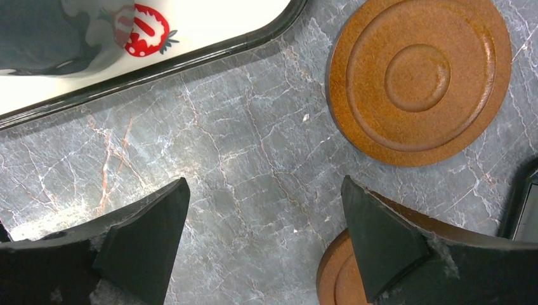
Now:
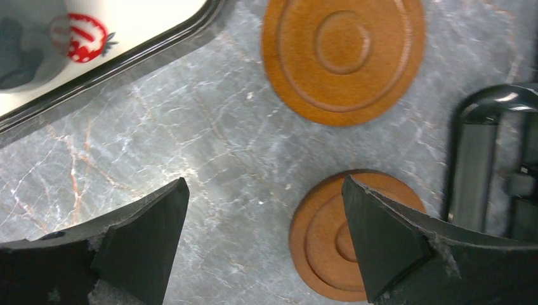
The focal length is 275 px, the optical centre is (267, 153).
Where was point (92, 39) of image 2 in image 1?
[152, 33]
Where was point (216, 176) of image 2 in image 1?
[253, 196]
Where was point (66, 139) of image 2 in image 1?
[104, 132]
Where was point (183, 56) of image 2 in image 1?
[243, 65]
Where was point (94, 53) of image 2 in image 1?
[152, 49]
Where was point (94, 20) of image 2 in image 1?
[158, 14]
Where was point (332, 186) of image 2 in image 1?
hidden
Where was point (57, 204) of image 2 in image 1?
[82, 198]
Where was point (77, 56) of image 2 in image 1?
[133, 49]
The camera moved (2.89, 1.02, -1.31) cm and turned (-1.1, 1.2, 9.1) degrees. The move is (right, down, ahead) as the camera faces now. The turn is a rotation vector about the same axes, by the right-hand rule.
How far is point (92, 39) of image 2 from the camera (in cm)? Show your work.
Same point in image 1: (152, 33)
Lens distortion: small
Without the rotation = (152, 33) rotated by (1.1, -1.2, -9.1) degrees = (126, 46)
Shift in x = 126 − 92 = 34 px
Pixels from centre = 126 − 267 = -141 px
Depth = (focal length × move right − pixels from centre × move ahead) / shift = (275 × 2.89 − (-141) × (-1.31)) / 34 = (794.75 − 184.71) / 34 = 610.04 / 34 = 17.9 cm
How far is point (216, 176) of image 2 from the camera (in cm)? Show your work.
Same point in image 1: (253, 196)
Lens distortion: small
Without the rotation = (253, 196) rotated by (1.1, -1.2, -9.1) degrees = (254, 193)
Shift in x = 254 − 216 = 38 px
Pixels from centre = 254 − 267 = -13 px
Depth = (focal length × move right − pixels from centre × move ahead) / shift = (275 × 2.89 − (-13) × (-1.31)) / 38 = (794.75 − 17.03) / 38 = 777.72 / 38 = 20.5 cm
